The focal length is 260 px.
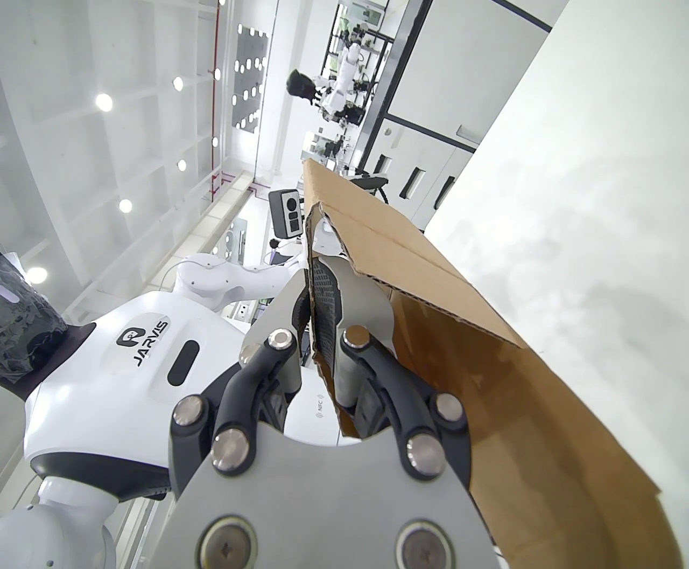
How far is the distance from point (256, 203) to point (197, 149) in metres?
1.76

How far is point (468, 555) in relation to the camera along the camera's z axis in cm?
4.2

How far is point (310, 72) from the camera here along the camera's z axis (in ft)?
17.01

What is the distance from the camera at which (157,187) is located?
500.4 centimetres

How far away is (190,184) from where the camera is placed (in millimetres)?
5751

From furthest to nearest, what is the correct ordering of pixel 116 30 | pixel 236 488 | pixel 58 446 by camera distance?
pixel 116 30 > pixel 58 446 > pixel 236 488

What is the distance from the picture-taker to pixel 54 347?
1.225 feet

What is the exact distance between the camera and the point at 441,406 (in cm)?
6.8

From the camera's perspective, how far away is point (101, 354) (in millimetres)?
326

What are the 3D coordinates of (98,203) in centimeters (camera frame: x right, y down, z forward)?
(-367.9, -120.8, 388.5)

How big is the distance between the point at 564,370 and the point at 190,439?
0.39 metres

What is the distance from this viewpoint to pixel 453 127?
77.4cm

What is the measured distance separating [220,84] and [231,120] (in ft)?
2.51

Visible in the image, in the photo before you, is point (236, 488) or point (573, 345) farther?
point (573, 345)

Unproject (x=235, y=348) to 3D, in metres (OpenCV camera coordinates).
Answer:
(-0.164, 0.114, 0.430)

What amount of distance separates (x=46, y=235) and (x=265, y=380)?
5.15m

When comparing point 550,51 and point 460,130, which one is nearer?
point 550,51

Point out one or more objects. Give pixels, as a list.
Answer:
- carton (483, 367)
